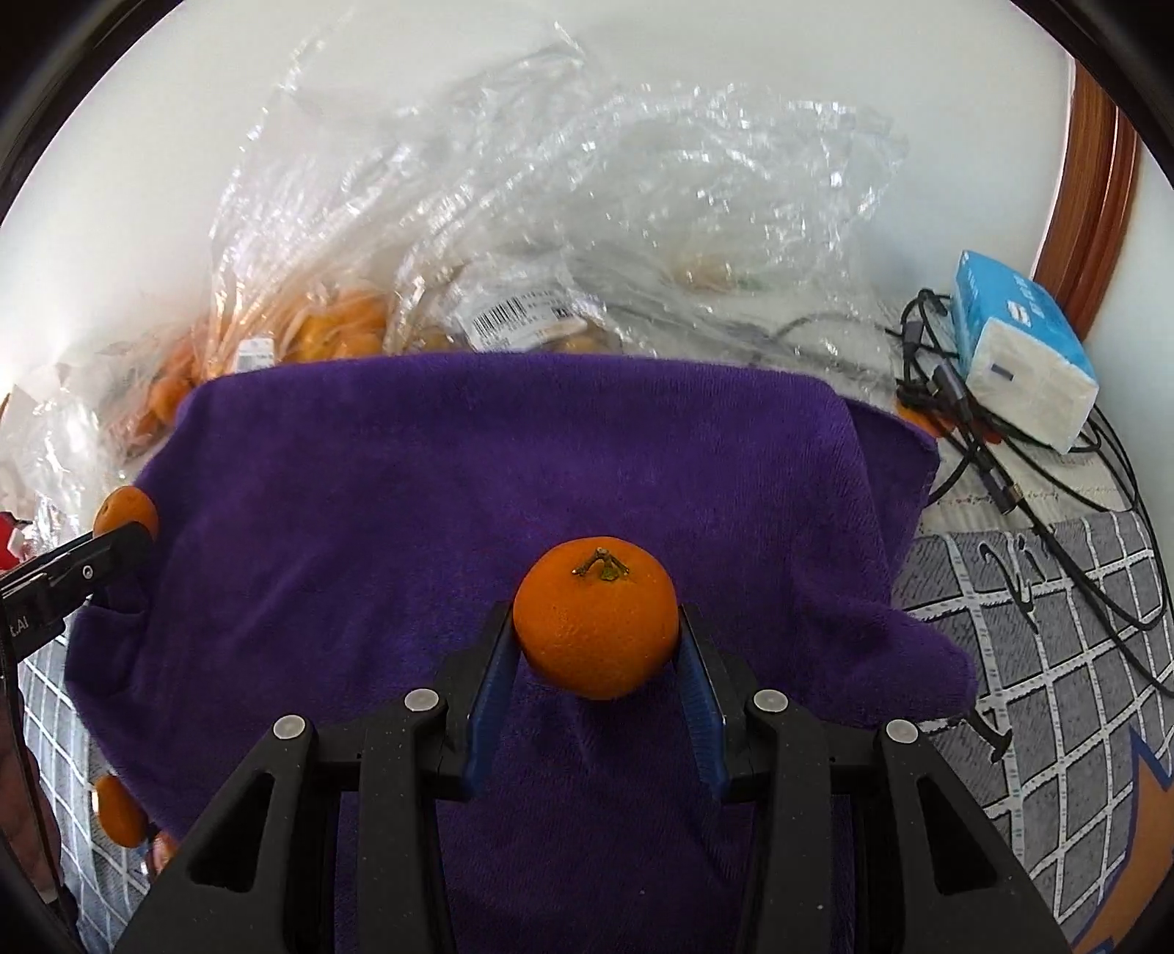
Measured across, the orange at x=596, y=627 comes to 39 mm.
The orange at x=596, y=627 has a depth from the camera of 94 mm.
